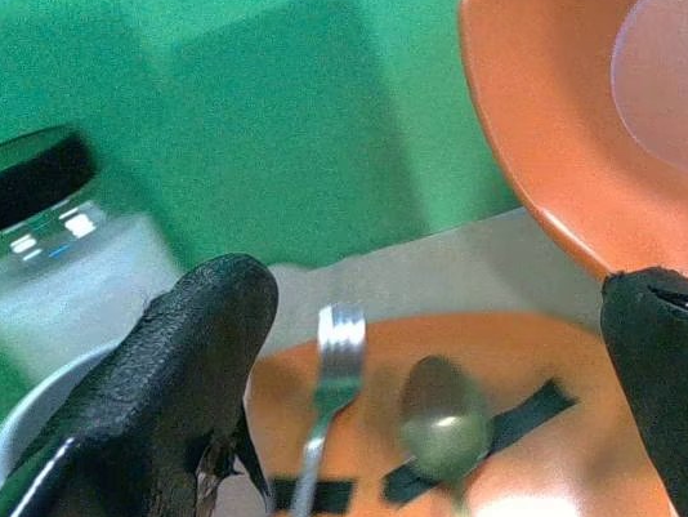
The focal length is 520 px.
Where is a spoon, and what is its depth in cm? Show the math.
Position in the image: (445, 415)
Edge pixels: (401, 438), (491, 438)
Size in pixels = 491 - 401 = 90 px
True size ≈ 3.9 cm
Distance = focal length · true size / size in pixels = 520 · 3.9 / 90 = 22.5 cm
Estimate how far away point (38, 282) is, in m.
0.24
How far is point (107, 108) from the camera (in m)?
0.30
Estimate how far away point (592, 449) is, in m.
0.20
